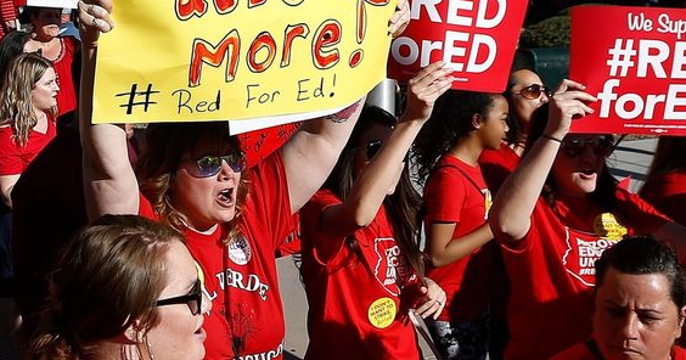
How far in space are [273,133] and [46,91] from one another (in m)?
1.28

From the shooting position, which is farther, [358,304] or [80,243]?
[358,304]

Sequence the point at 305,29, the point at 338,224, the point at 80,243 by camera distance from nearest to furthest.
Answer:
1. the point at 80,243
2. the point at 305,29
3. the point at 338,224

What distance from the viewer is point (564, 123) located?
10.9 ft

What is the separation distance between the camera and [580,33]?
3517mm

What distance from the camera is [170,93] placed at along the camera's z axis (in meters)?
2.59

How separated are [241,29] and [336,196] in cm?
105

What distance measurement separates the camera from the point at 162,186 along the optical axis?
2916 mm

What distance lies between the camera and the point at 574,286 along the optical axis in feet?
11.9

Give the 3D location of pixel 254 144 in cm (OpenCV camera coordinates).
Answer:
(-39, -16, 458)

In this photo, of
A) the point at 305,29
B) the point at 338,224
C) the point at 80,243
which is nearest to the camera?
the point at 80,243

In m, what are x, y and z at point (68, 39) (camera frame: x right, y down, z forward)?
(-2.02, -1.03, 7.43)

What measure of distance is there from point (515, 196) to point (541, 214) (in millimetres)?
332

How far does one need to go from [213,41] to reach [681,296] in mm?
1413

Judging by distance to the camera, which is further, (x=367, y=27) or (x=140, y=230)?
(x=367, y=27)

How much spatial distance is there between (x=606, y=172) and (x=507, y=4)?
0.73 m

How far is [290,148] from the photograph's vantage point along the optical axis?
3.26 metres

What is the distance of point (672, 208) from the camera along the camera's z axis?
13.0 feet

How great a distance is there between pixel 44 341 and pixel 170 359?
29cm

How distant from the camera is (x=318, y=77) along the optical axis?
291 centimetres

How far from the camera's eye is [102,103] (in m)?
2.47

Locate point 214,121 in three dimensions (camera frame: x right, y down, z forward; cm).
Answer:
(-35, -16, 277)
